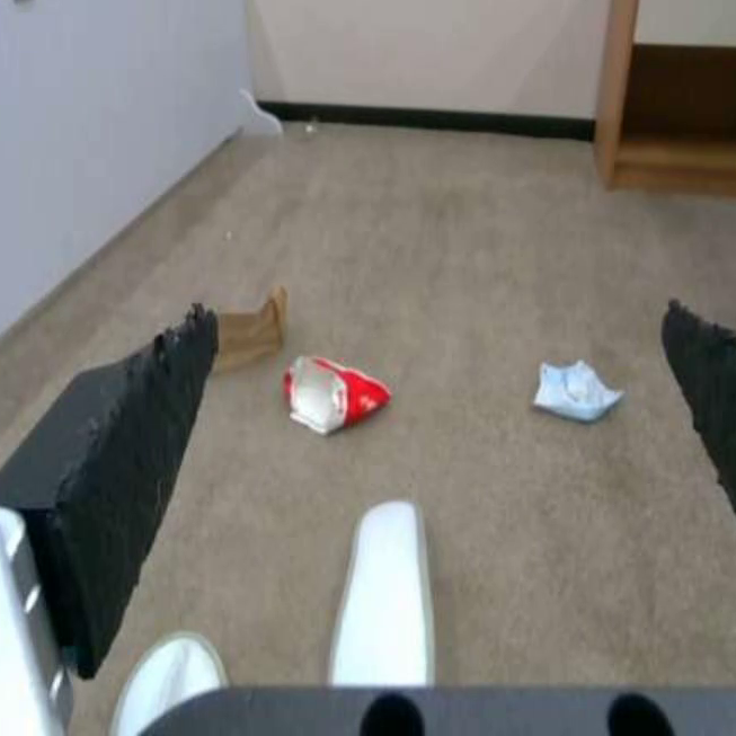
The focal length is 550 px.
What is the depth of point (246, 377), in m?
0.90
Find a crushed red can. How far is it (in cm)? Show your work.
Position in the image: (331, 396)
Opposite edges: (286, 375), (366, 415)
Span in pixels = √((366 - 286)² + (415 - 375)²) = 89 px
Physical span ≈ 13.5 cm
Depth = focal length · physical span / span in pixels = 550 · 13.5 / 89 = 83.4 cm
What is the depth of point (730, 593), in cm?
62.4
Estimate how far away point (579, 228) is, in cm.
127.4
